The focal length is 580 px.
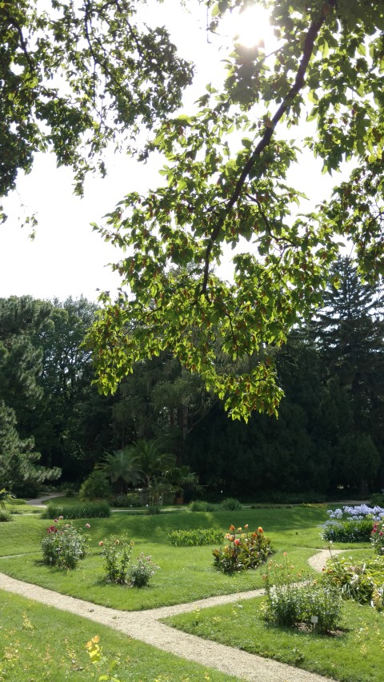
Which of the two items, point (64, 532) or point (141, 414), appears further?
point (141, 414)

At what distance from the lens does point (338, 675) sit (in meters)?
5.87

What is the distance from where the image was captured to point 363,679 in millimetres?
5750

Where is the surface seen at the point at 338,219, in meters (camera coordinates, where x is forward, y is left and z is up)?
(7.14, -1.80, 1.49)

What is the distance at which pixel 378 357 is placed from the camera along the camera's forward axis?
3812cm

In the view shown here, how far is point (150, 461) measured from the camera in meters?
26.7

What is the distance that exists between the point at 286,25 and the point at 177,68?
3627 millimetres

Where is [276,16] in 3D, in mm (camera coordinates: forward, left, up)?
(4145, -601, 2314)

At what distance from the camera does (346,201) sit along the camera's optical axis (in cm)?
719

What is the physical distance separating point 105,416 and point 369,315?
19888mm

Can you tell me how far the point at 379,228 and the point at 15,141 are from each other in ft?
15.7

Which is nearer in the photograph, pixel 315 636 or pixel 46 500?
pixel 315 636

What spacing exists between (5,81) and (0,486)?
19.9 metres

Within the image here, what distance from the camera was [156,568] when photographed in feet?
37.1

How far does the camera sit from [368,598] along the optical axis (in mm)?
8688

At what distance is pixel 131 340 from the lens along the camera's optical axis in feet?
21.8

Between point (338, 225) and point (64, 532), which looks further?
point (64, 532)

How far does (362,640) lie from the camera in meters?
6.76

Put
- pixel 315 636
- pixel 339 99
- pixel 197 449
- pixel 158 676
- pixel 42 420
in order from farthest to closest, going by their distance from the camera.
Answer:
pixel 42 420, pixel 197 449, pixel 315 636, pixel 158 676, pixel 339 99

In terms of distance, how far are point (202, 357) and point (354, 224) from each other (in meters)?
2.66

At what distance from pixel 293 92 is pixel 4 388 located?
2277 centimetres

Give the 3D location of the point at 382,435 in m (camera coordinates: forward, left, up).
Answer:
(36.88, -12.09, -5.98)

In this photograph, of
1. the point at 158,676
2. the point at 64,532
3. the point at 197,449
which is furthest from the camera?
the point at 197,449
